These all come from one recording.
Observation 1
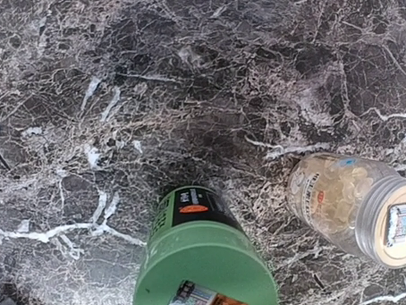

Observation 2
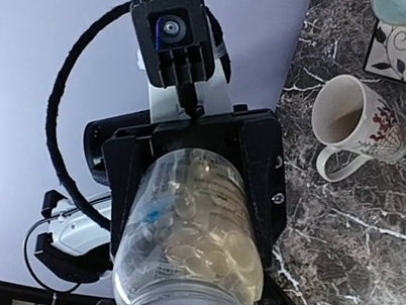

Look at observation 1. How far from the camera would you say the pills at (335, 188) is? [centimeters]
13.9
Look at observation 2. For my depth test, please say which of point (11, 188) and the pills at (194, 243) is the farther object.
point (11, 188)
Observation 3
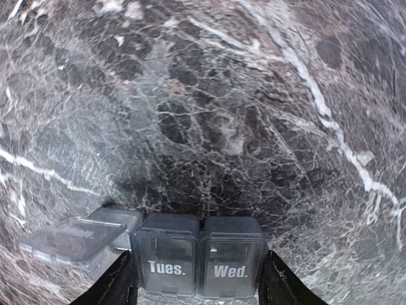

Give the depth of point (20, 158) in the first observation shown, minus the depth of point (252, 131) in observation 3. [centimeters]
9.0
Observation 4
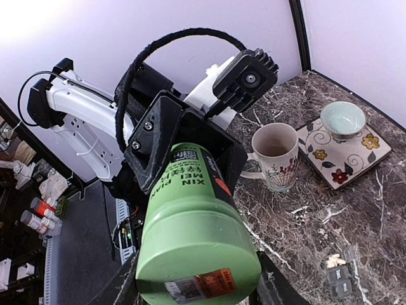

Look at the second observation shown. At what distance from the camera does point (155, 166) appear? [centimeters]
15.3
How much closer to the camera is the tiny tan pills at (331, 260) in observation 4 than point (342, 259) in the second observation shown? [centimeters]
19.1
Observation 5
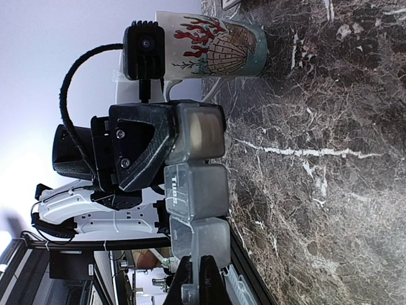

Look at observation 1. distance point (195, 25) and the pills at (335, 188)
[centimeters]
13.2
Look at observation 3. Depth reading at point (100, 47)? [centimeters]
8.9
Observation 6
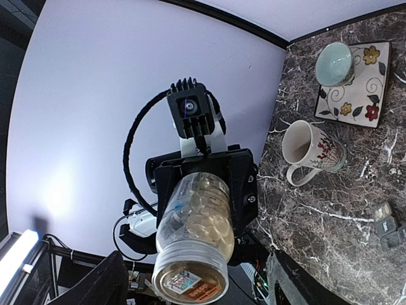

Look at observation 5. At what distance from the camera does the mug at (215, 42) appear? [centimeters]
23.0
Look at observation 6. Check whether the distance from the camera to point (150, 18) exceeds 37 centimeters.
yes
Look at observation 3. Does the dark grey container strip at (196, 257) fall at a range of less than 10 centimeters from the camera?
yes
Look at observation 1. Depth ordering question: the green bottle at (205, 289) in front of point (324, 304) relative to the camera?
yes
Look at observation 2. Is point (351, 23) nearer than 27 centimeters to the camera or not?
no
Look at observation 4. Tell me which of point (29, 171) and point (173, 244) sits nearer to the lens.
point (173, 244)
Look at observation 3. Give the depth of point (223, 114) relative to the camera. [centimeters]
9.4
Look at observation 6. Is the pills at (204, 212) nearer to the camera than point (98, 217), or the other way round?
pills at (204, 212)
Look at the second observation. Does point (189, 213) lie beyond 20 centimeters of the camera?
no
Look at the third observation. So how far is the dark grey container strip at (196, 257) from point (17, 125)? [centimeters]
12.5
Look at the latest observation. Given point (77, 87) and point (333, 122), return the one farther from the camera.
point (77, 87)
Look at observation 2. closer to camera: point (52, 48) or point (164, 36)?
point (164, 36)
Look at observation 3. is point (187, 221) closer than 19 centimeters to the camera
yes
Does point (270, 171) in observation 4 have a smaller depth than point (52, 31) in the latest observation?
yes
